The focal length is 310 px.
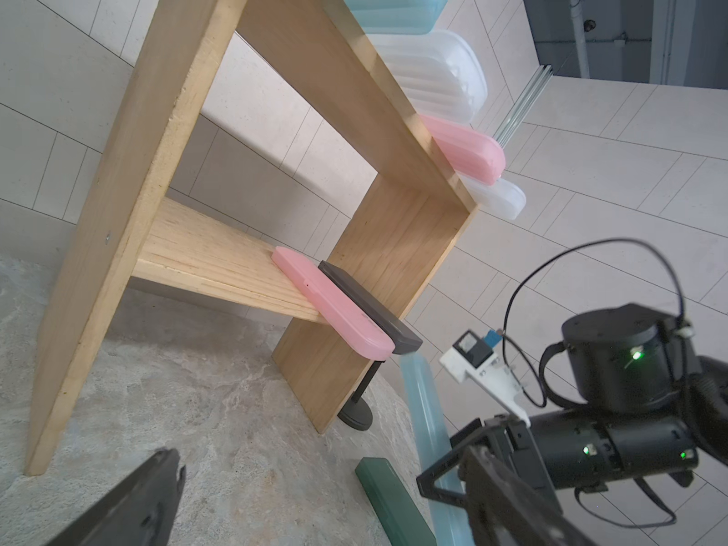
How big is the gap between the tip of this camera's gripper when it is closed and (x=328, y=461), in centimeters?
43.3

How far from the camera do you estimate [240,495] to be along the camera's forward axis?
0.325m

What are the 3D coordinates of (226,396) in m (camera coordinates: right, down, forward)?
(-0.210, 0.177, 0.432)

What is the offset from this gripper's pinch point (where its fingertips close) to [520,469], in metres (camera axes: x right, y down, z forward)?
(0.132, 0.088, 0.156)

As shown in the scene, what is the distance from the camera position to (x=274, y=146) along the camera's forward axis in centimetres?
58.8

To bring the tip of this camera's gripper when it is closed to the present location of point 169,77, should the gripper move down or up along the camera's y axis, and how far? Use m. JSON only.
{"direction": "up", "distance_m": 0.181}

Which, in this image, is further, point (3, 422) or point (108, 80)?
point (108, 80)

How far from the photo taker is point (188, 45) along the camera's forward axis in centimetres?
18.6

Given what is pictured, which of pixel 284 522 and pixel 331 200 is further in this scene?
pixel 331 200

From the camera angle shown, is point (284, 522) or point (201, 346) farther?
point (201, 346)

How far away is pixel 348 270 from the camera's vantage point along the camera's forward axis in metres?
0.554

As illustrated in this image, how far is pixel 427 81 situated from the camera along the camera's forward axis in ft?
0.817

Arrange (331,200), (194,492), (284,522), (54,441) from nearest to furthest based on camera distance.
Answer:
(54,441) → (194,492) → (284,522) → (331,200)

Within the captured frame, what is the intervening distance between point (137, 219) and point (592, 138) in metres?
1.014

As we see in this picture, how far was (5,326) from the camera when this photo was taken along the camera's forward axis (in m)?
0.299

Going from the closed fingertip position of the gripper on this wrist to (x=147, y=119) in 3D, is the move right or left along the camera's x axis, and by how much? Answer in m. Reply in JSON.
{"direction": "left", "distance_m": 0.149}

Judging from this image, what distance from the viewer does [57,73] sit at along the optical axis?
1.201 feet

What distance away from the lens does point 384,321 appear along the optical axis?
0.418m

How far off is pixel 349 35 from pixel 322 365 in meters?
0.443

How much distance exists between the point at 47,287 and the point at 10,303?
5.5 centimetres

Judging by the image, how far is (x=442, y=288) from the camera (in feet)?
3.217

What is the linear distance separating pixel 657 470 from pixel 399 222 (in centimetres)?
37.7

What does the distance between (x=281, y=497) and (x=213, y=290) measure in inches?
10.72

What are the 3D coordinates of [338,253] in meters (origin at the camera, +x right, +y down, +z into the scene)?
(-0.052, -0.032, 0.575)

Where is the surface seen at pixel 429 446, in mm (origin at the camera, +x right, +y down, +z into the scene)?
(59, 152, 288)

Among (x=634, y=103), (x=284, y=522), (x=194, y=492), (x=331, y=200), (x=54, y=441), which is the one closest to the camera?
(x=54, y=441)

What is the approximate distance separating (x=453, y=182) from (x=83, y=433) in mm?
479
